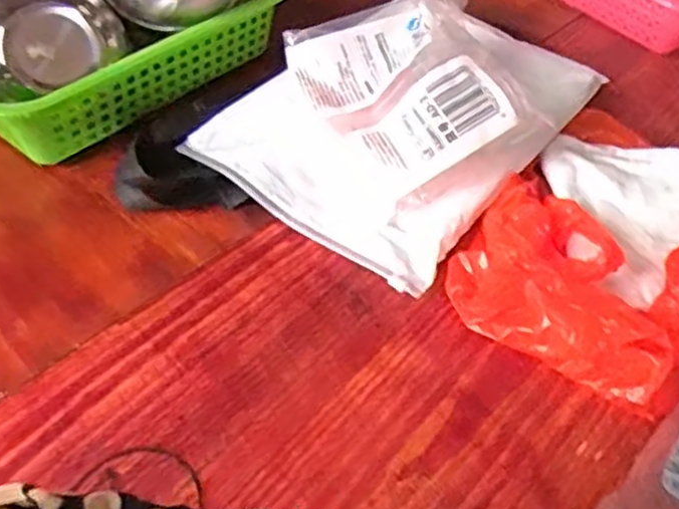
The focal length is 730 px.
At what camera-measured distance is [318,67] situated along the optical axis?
0.586 m

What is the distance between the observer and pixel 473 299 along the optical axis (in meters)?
0.479

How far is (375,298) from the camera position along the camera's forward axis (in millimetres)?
519

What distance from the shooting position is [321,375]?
48.1 cm

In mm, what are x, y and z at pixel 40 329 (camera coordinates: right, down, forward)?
(-199, 49, 524)

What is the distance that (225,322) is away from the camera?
507 millimetres

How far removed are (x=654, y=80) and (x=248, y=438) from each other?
53.5 cm

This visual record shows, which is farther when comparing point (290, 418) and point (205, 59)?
point (205, 59)

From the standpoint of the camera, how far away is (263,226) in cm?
56.4

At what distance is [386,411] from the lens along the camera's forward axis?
1.521 feet

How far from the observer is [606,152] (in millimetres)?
592

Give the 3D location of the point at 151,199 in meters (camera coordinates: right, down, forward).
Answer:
(-0.141, -0.043, 0.570)

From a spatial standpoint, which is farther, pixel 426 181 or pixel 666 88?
pixel 666 88

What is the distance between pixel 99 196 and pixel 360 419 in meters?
0.288

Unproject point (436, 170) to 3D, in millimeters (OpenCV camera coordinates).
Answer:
(71, -61, 523)

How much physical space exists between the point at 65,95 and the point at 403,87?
249 millimetres

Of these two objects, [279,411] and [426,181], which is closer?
[279,411]

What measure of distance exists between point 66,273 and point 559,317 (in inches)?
13.88

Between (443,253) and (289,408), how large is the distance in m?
0.150

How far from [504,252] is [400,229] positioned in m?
0.081

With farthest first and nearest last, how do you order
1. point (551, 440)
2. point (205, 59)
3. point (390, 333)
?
1. point (205, 59)
2. point (390, 333)
3. point (551, 440)

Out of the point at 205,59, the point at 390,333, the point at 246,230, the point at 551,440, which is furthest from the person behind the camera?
the point at 205,59

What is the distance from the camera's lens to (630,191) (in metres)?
0.555
